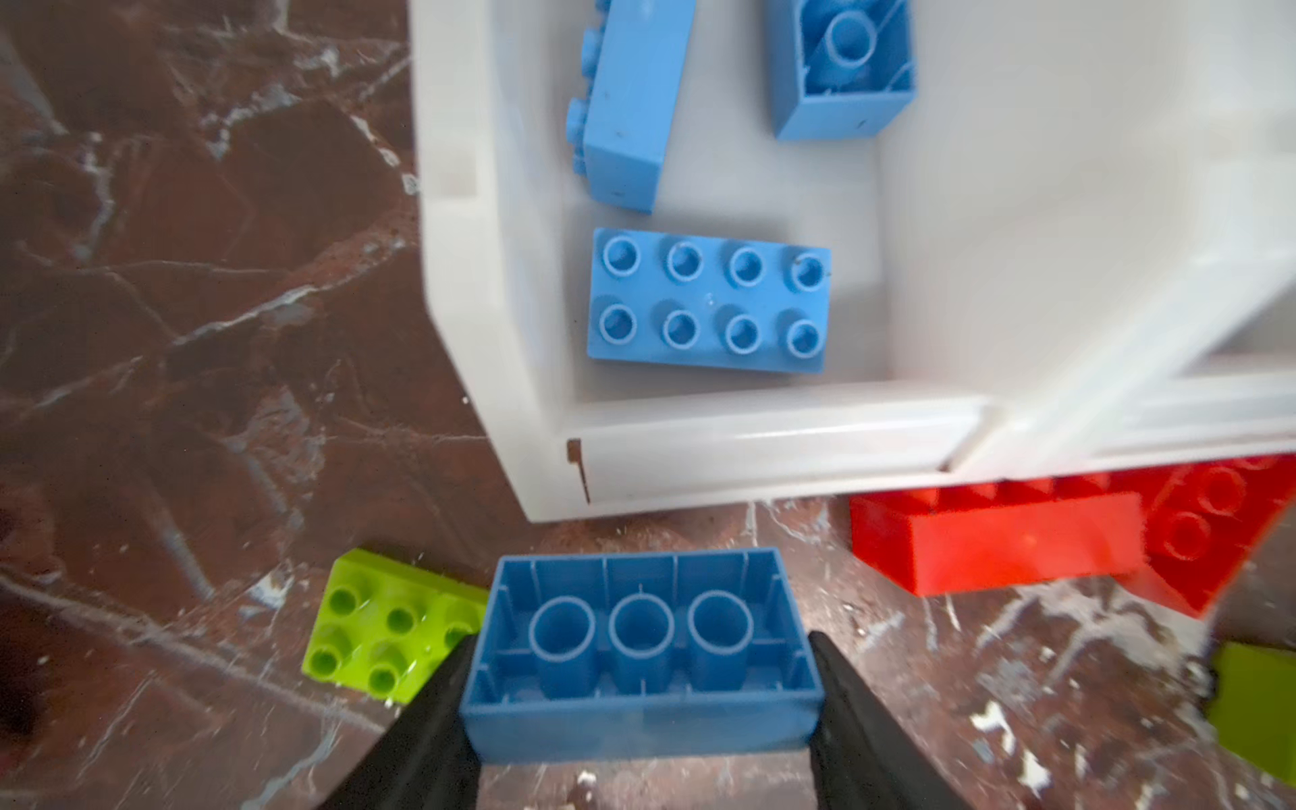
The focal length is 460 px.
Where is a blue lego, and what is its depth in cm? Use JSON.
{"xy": [636, 653], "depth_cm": 8.4}
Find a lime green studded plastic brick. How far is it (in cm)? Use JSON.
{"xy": [398, 614], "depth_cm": 12.8}
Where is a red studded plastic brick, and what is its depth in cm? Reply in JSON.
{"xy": [1014, 532], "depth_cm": 11.7}
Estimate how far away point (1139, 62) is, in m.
0.072
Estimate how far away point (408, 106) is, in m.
0.135
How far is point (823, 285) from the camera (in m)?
0.121
